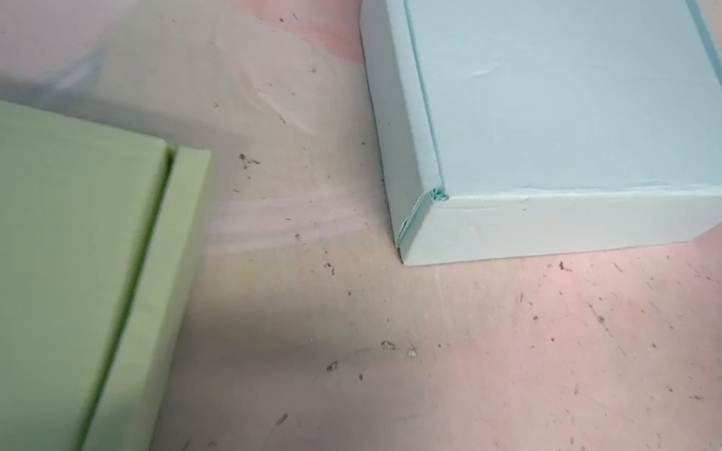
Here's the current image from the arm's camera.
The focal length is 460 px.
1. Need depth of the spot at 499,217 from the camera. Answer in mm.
156 mm from the camera.
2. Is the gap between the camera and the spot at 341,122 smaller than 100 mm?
no
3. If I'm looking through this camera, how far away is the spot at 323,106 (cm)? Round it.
Roughly 20 cm from the viewpoint.
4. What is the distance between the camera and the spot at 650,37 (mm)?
195 mm from the camera.
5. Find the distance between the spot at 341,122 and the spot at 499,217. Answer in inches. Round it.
Estimated: 3 in.
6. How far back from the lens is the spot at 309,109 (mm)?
It's roughly 199 mm from the lens.
